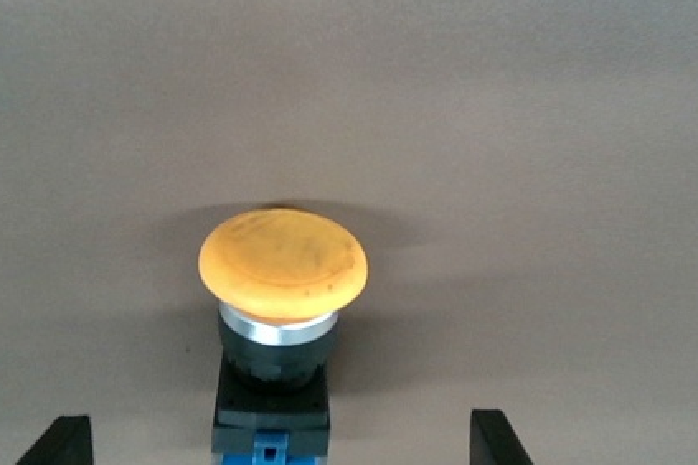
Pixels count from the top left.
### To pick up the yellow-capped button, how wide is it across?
approximately 3.9 centimetres

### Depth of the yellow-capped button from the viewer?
approximately 14.6 centimetres

